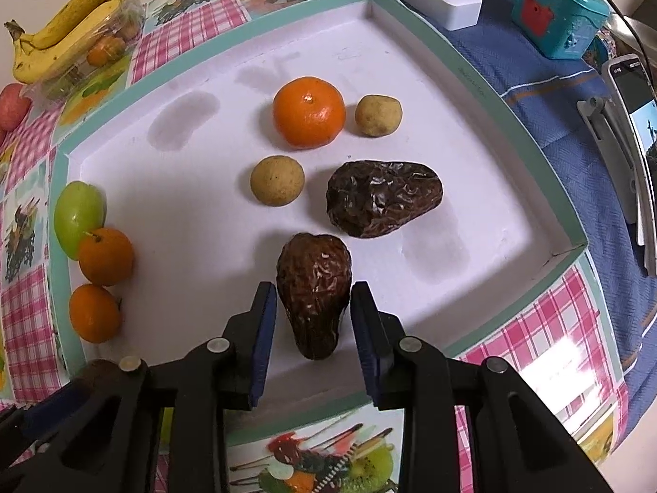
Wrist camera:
### If the orange seen at column 307, row 108 is towed to the right on screen, is it being pulled toward the power strip seen at column 456, row 11?
Yes.

### If the power strip seen at column 456, row 11 were nudged slightly to the right from the camera's view, would the power strip seen at column 456, row 11 and the orange seen at column 307, row 108 end up closer together or further apart?
Further apart.

